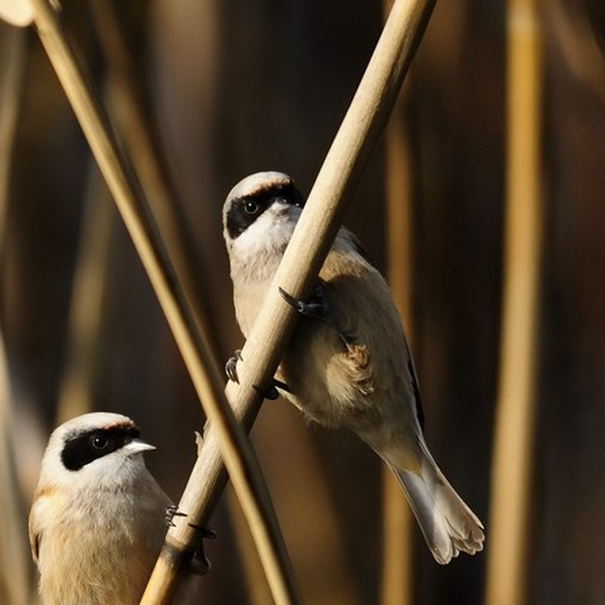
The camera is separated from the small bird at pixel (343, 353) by 17.5 inches.
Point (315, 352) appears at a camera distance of 17.7 inches.
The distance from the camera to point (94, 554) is 20.9 inches.
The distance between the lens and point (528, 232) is 17.3 inches.
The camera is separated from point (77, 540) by 21.1 inches.
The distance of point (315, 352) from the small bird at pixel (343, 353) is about 0.3 inches.
